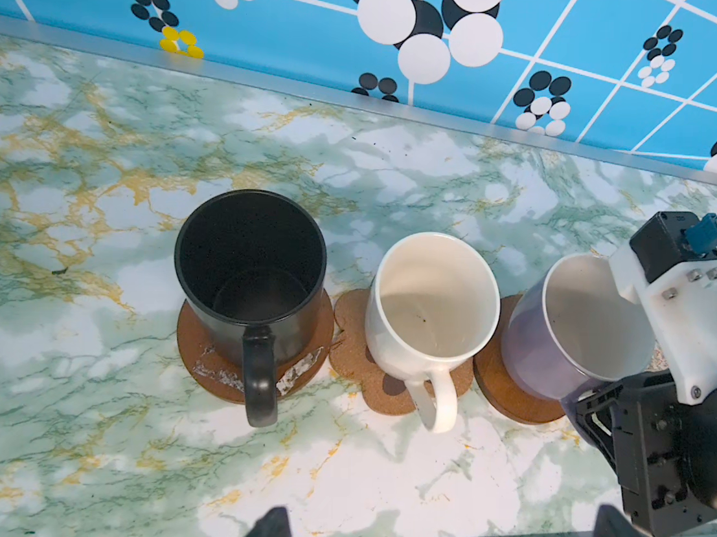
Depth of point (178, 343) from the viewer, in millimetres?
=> 335 mm.
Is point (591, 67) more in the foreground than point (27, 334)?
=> No.
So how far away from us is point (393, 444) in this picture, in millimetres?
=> 334 mm.
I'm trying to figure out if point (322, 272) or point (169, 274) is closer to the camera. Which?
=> Point (322, 272).
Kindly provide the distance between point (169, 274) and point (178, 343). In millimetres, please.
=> 57 mm.
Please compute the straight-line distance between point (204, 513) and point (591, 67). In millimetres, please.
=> 525 mm.
